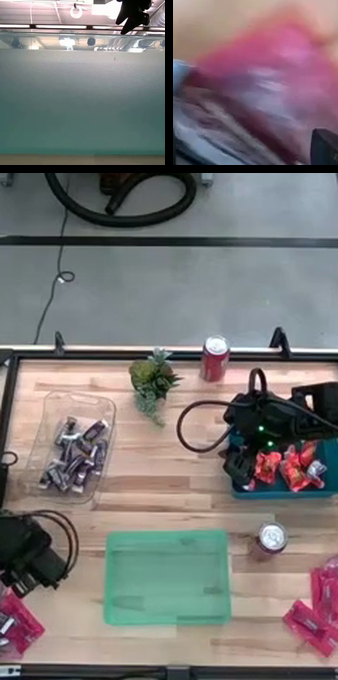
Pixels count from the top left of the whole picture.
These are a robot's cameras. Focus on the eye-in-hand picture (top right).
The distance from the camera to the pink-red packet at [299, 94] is 5 inches.
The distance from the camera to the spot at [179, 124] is 5 inches.
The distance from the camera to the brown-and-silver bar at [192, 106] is 5 inches.
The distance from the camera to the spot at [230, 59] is 5 inches.
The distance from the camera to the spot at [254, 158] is 6 inches.
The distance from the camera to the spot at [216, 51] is 5 inches.
